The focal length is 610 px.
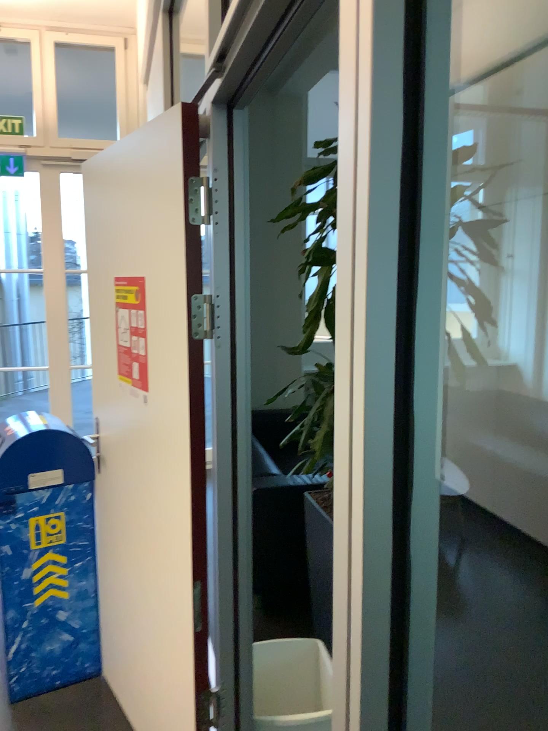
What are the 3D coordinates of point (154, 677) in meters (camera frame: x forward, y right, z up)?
(1.92, -0.38, -1.01)

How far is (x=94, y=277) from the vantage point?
7.29 ft

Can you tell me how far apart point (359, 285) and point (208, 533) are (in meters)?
1.23

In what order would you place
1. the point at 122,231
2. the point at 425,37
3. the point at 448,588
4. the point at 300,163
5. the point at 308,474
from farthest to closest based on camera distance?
the point at 300,163 → the point at 448,588 → the point at 308,474 → the point at 122,231 → the point at 425,37

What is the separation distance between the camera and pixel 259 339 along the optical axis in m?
4.82

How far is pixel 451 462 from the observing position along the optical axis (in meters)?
3.38

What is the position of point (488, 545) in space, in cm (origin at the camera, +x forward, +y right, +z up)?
(375, 133, -116)

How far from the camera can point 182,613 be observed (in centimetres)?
171

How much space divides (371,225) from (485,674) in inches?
102

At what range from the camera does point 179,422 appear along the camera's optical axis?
5.52ft

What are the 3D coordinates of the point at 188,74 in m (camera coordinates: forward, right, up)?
(3.38, -0.47, 1.58)

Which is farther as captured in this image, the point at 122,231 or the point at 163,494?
the point at 122,231

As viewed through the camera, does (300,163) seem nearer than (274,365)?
Yes

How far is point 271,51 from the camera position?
1.14 metres

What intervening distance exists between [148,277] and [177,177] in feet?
1.00

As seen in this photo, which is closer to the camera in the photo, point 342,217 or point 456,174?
point 342,217

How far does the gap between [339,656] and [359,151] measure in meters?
0.57

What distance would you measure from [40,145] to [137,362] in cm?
352

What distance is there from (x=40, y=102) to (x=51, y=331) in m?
1.74

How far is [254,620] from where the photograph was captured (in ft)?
10.1

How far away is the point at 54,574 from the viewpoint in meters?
2.40

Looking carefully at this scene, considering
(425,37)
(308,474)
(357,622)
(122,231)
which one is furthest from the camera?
(308,474)

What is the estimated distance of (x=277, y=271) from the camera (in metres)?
4.80
